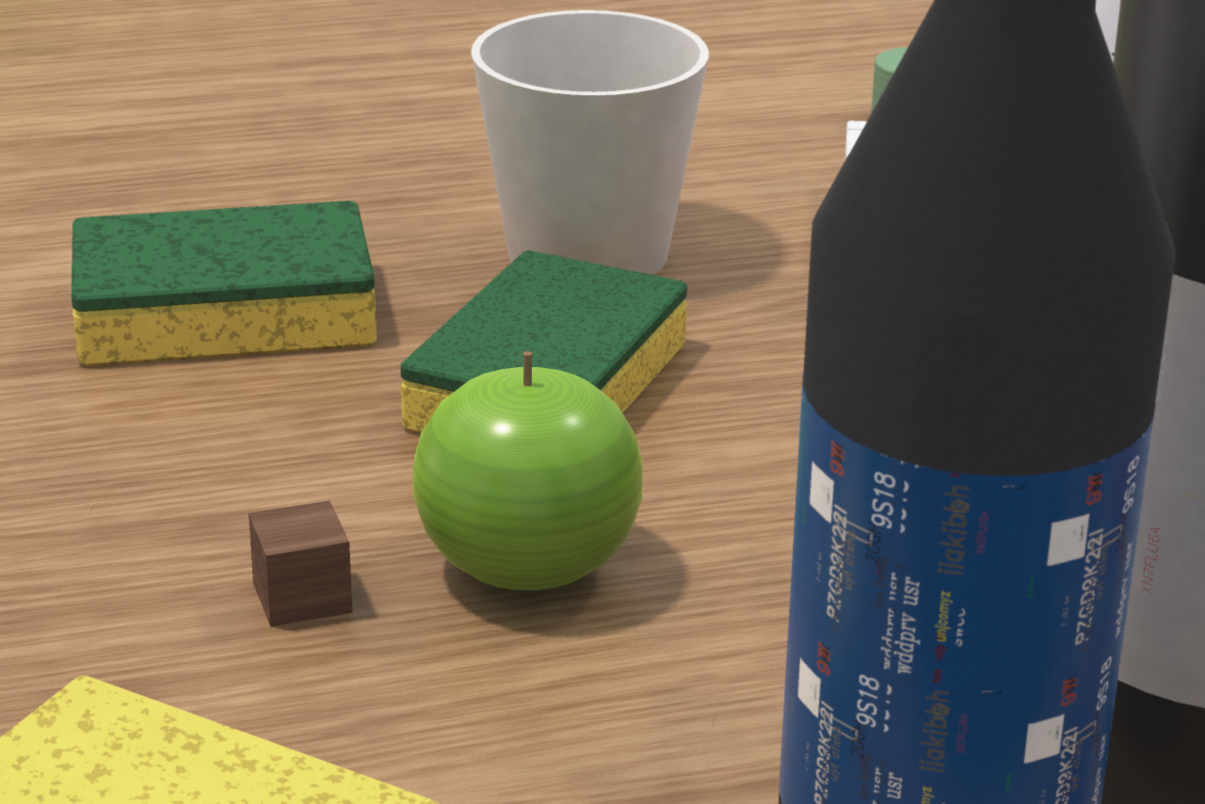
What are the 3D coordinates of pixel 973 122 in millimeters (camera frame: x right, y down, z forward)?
(73, -55, 483)

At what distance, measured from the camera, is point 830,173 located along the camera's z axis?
1.012 m

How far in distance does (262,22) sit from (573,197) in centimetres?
32.6

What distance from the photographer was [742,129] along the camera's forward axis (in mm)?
1053

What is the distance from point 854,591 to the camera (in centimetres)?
52.9

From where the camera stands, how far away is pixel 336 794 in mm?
583

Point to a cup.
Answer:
(589, 144)

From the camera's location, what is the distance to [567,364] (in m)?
0.809

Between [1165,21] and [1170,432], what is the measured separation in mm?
100

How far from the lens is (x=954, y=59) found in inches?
19.09

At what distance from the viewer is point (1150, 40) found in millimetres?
562

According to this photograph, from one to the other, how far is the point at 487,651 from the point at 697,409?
0.523 ft

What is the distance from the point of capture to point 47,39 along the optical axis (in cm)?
113.8

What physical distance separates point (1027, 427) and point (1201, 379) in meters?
0.101

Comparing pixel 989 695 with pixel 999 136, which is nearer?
pixel 999 136

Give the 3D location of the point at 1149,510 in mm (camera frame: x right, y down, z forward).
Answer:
(134, 27, 604)

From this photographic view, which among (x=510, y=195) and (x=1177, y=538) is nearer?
(x=1177, y=538)

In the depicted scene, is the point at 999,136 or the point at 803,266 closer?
the point at 999,136
